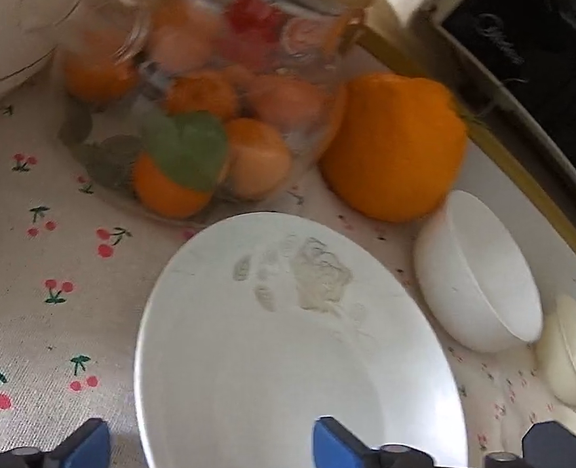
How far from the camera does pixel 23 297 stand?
0.16 metres

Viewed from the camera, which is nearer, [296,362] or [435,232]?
[296,362]

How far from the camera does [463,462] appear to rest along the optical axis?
214 mm

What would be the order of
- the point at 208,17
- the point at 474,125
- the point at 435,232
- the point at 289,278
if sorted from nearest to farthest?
the point at 208,17, the point at 289,278, the point at 435,232, the point at 474,125

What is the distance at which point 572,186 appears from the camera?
1.187 feet

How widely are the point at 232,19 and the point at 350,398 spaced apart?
17.6cm

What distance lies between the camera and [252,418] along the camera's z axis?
7.38 inches

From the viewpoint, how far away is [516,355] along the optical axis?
37.1 cm

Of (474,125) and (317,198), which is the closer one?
(317,198)

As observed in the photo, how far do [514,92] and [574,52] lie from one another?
0.179 ft

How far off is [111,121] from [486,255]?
0.27 meters

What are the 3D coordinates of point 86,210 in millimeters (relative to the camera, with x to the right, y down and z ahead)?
(-85, -12, 195)

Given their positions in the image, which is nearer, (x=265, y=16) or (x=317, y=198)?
(x=265, y=16)

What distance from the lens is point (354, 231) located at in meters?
0.31

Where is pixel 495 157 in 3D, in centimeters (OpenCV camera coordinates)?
(17.4, -6.8, 38.0)

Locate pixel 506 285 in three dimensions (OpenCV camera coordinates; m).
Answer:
(0.165, 0.032, 0.339)

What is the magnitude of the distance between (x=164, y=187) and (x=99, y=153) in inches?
1.49

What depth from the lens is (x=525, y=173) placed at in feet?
1.26

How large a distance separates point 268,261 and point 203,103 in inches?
3.02

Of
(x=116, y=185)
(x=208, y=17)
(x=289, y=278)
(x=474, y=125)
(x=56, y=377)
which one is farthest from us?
(x=474, y=125)

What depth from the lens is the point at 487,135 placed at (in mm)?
371

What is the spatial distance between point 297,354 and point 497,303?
18.9cm

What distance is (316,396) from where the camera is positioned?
21.4 centimetres
